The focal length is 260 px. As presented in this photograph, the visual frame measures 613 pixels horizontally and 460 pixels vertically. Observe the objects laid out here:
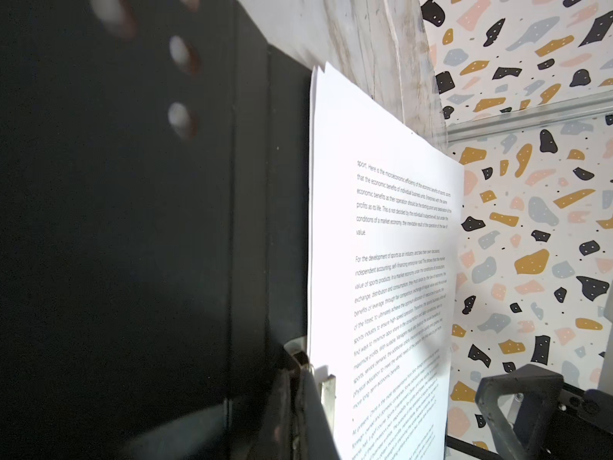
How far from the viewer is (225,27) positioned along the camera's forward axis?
73 mm

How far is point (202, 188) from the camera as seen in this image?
0.07 metres

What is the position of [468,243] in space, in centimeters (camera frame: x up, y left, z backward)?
(-3.1, -36.9, -59.9)

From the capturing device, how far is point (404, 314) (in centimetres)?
18.5

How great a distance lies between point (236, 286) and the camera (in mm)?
77

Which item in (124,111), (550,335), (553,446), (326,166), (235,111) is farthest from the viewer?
(550,335)

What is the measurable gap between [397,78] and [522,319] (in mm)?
555

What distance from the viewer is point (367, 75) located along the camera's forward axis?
0.576 ft

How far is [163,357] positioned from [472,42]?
1.781 feet

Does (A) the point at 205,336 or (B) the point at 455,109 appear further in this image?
(B) the point at 455,109

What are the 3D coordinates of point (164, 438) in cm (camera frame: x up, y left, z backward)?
(-4.8, 3.5, -5.9)

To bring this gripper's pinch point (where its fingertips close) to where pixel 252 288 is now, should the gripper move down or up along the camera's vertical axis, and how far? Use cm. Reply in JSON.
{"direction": "up", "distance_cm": 3.7}

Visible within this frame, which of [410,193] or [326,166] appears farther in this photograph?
[410,193]

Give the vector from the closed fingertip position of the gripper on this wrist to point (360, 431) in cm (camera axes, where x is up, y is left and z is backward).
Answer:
(-5.2, -3.5, -5.0)

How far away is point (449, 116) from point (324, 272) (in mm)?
599

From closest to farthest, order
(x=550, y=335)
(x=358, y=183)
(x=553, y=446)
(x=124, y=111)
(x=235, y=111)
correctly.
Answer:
(x=124, y=111)
(x=235, y=111)
(x=358, y=183)
(x=553, y=446)
(x=550, y=335)

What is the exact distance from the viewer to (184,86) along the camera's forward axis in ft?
0.21

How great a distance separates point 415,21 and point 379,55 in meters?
0.17

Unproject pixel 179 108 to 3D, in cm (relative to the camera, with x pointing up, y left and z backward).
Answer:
(2.7, 3.1, -6.2)

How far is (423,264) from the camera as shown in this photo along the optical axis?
213 millimetres

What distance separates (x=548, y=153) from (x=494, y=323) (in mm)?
350

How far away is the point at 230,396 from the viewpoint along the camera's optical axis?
7.4cm

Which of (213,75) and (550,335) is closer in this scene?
(213,75)

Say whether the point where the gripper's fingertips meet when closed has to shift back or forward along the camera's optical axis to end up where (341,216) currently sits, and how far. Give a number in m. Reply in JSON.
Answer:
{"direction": "forward", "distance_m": 0.032}

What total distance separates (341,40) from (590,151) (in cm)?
66.1

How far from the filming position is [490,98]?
1.708 ft

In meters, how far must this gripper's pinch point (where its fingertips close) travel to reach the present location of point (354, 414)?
0.07
